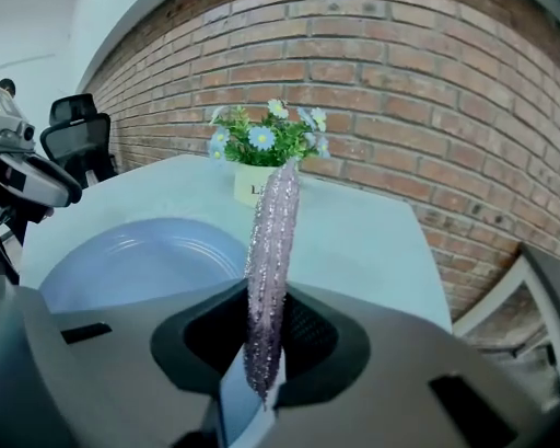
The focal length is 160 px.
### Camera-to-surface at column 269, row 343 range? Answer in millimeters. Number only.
81

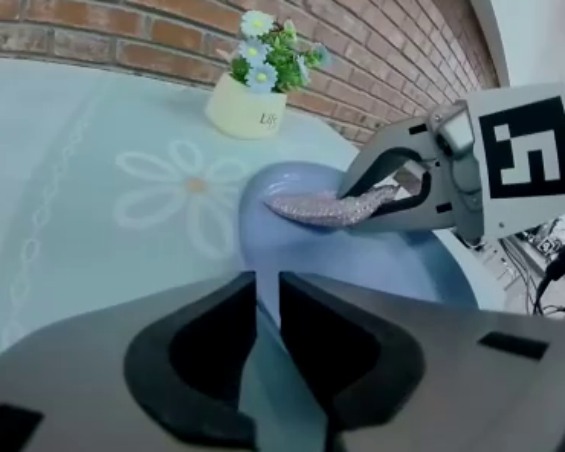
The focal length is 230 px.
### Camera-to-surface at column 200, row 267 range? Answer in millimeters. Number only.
154

